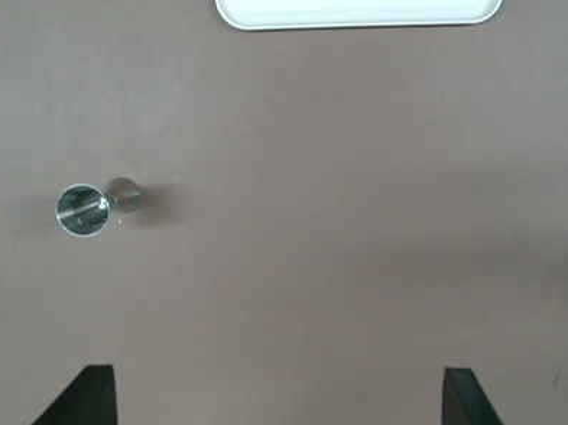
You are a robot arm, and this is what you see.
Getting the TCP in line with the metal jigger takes 20.2 centimetres left and 1.6 centimetres up.
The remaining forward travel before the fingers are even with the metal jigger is 35.8 centimetres.
